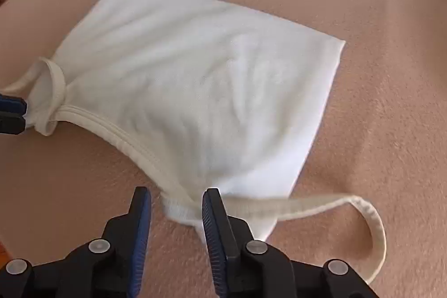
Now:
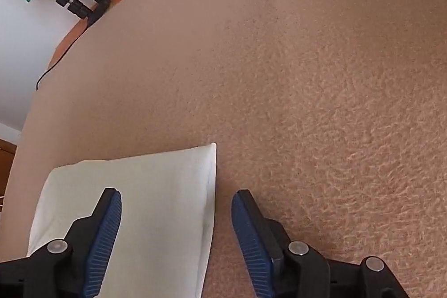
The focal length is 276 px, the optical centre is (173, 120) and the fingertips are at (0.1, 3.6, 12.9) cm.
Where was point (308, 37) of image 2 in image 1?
[400, 37]
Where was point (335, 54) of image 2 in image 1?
[411, 53]
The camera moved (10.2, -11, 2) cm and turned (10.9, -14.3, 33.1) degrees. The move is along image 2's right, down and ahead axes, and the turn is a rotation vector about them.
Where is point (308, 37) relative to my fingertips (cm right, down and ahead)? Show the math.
Match in image 1: (400, 37)
Lens distortion: too large to triangulate
Estimated depth ≈ 12.4 cm
Right of the camera ≈ 6.9 cm
Down from the camera ≈ -4.2 cm
From the fingertips = (right, down, depth) - fingertips = (6.9, -4.2, 12.4) - (0.1, 3.6, 12.9) = (6.8, -7.8, -0.5) cm
Between the fingers? no
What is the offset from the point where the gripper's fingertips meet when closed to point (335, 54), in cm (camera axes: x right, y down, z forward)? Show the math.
Match in image 1: (411, 53)
Lens distortion: too large to triangulate
Estimated depth ≈ 11.0 cm
Right of the camera ≈ 7.6 cm
Down from the camera ≈ -3.1 cm
From the fingertips = (right, down, depth) - fingertips = (7.6, -3.1, 11.0) - (0.1, 3.6, 12.9) = (7.5, -6.7, -1.9) cm
Between the fingers? no
